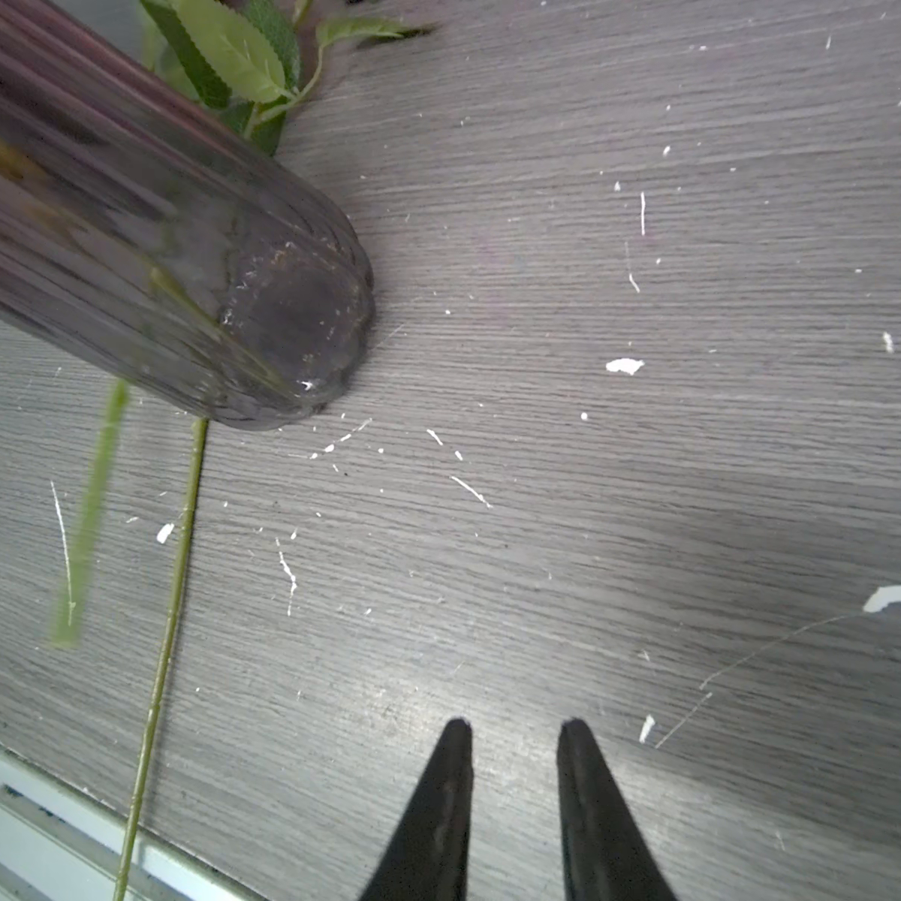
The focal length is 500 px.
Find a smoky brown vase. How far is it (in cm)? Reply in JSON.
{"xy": [103, 233], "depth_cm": 15.4}
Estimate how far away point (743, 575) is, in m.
0.161
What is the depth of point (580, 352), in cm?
19.2
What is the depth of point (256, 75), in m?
0.244
